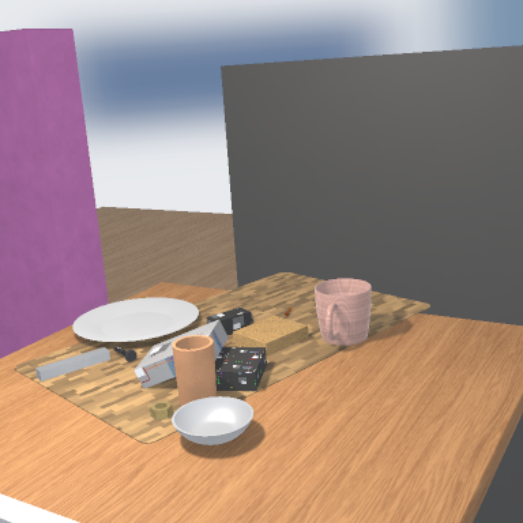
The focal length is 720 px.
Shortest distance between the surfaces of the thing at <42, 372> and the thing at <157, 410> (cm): 20.8 centimetres
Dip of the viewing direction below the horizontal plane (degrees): 16 deg
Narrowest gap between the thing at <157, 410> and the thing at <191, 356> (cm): 1.3 centimetres
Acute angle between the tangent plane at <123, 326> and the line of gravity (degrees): 90 deg
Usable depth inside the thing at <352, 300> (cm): 8.1 centimetres
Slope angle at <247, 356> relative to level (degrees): 0 deg
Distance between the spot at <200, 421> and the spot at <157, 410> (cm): 6.2 centimetres
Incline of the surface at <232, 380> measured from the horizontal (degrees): 90 deg
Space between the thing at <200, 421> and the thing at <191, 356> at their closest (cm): 1.2 centimetres
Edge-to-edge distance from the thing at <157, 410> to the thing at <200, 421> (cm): 3.3 centimetres
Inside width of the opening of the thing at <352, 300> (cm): 8.7 centimetres
